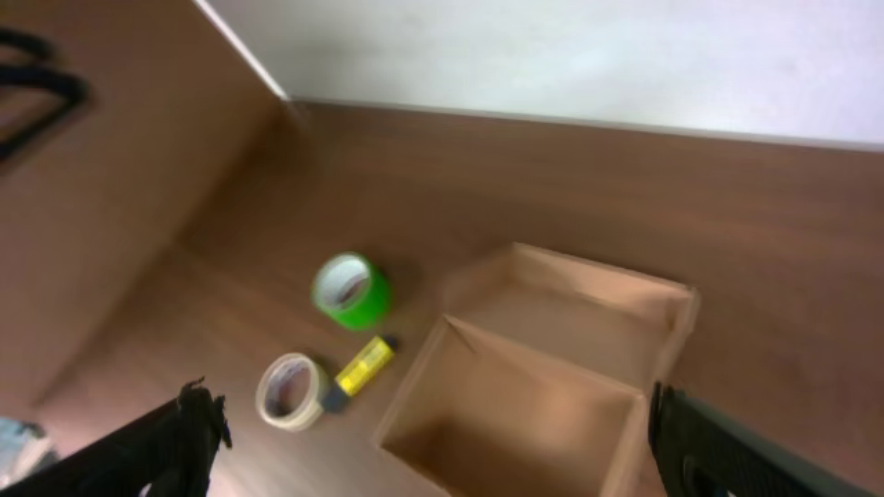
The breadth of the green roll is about 11 centimetres.
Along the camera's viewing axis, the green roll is 57 centimetres out.
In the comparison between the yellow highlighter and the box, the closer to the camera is the box.
